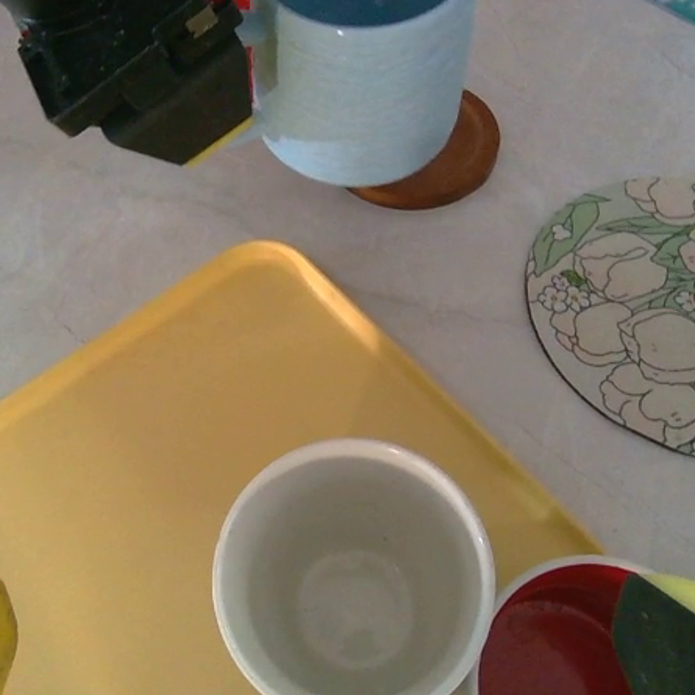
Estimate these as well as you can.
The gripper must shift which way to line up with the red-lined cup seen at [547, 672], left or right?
right
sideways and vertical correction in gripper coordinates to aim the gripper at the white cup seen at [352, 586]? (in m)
right by 0.019 m, down by 0.129 m
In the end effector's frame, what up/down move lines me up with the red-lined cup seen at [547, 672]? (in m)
down by 0.145 m
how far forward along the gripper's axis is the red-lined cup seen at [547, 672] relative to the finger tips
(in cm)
10.2 cm
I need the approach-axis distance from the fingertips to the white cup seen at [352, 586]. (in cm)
13.3 cm
